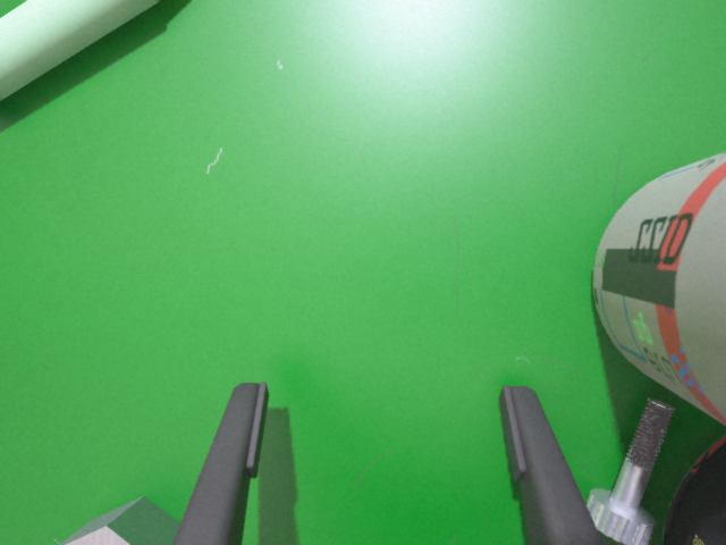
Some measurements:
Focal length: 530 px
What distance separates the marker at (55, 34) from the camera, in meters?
Close to 0.136 m.
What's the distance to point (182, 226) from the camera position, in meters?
0.146 m.
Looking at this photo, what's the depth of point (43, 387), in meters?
0.155 m.
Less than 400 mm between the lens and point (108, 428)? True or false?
true
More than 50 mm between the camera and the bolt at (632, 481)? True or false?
true
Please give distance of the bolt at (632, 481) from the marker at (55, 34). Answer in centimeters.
It comes to 17.7 cm.
